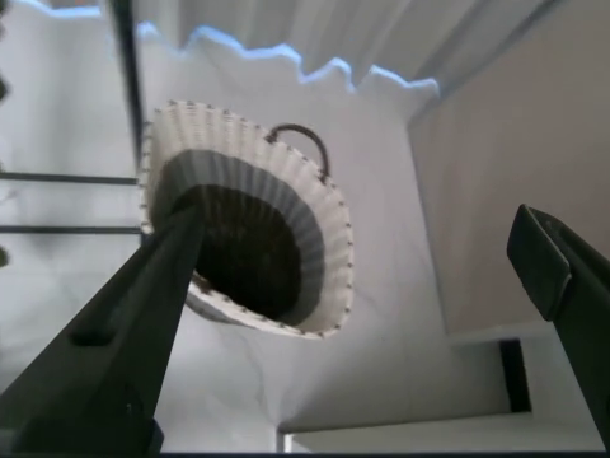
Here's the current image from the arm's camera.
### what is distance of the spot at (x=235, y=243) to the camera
1189 mm.

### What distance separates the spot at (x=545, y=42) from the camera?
1066 mm.

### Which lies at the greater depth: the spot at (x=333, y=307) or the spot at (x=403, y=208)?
The spot at (x=403, y=208).

